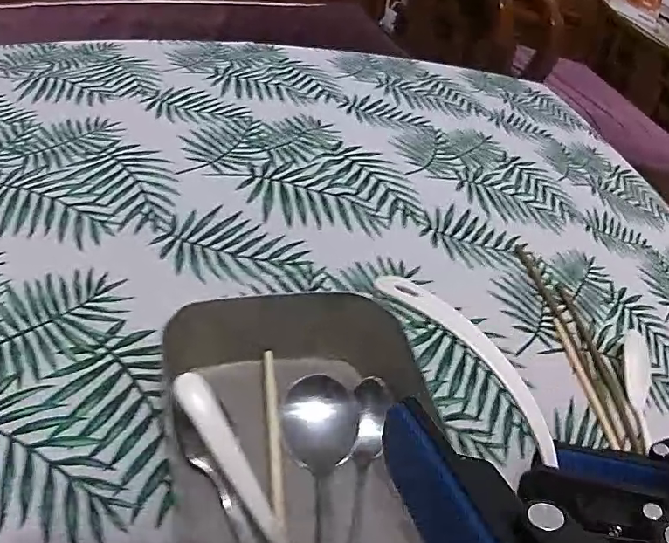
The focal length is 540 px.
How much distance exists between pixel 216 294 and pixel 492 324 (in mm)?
198

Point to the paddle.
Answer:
[499, 360]

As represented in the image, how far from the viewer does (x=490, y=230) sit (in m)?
0.467

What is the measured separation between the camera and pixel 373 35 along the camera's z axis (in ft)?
3.778

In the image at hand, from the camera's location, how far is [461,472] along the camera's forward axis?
3.92 inches

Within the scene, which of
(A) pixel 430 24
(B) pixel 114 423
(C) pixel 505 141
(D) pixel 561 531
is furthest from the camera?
(A) pixel 430 24

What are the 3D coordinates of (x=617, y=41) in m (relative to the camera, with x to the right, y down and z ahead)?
(0.951, -0.695, 1.438)

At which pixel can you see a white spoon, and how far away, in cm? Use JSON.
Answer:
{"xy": [218, 437], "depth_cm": 21.6}

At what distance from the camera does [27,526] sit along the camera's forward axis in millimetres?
197

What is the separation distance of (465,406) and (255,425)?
13.3cm

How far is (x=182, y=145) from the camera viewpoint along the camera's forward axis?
44.6cm

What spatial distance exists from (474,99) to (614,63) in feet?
3.700

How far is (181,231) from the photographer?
0.367 m

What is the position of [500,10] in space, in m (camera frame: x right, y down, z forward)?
(0.310, -0.435, 0.822)

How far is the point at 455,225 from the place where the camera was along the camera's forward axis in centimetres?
45.8

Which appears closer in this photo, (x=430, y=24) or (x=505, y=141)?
(x=505, y=141)

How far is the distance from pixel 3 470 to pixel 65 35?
0.905 metres

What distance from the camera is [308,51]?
67.9 centimetres

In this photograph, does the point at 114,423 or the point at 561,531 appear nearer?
the point at 561,531
